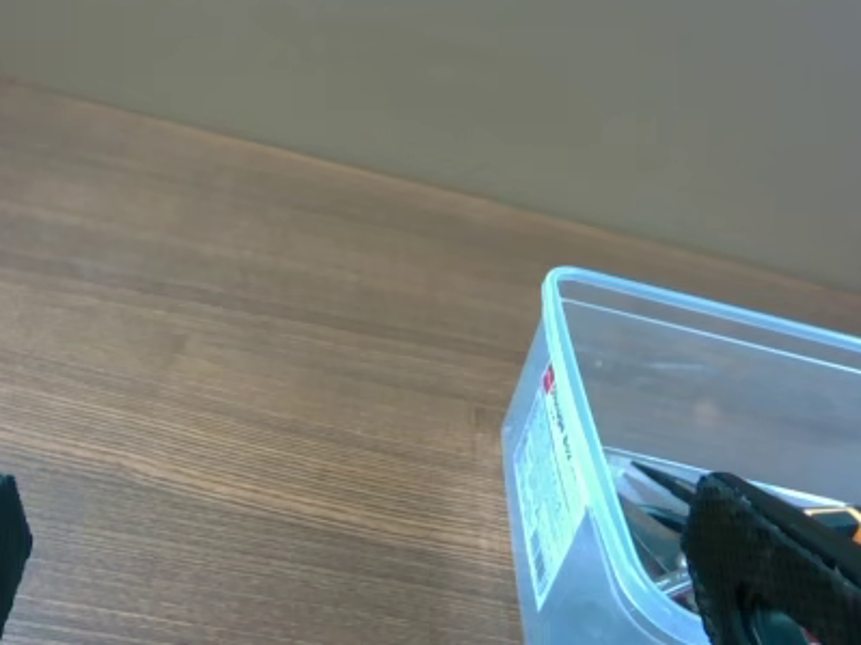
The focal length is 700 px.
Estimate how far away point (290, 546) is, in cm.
28.3
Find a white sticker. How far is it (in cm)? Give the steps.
Position in the image: (555, 495)
Opposite edges: (546, 370), (555, 576)
Span in pixels = √((555 − 546)² + (576 − 370)²) = 206 px
Actual span ≈ 7.7 cm
Depth = focal length × actual span / span in pixels = 700 × 7.7 / 206 = 26.2 cm
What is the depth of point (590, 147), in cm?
59.7
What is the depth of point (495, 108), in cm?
58.8
